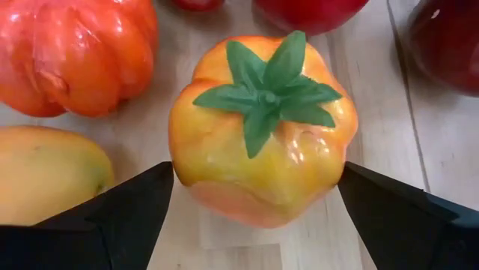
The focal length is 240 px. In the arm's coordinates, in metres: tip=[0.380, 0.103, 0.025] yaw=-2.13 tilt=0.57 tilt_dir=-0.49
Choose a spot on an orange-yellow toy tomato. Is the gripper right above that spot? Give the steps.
Orange-yellow toy tomato: at (263, 117)
Going straight down, the gripper lands at: (261, 174)
Offset right in the image: about -0.001 m
Offset up in the image: about 0.016 m
Image right, in the arm's axes = (cos(yaw), sin(yaw)) = (cos(-2.13), sin(-2.13)) = (-0.531, -0.848)
Image up, in the arm's axes = (-sin(yaw), cos(yaw)) = (0.848, -0.531)
Move = offset right * image right + offset up * image up = -0.001 * (-0.531, -0.848) + 0.016 * (0.848, -0.531) = (0.014, -0.008) m
Goal = tip + move = (0.380, 0.103) + (0.014, -0.008) = (0.394, 0.095) m
Length of the move = sqrt(0.014^2 + (-0.008)^2) = 0.016 m
Lined up (within 0.02 m)? 0.016 < 0.02, so yes
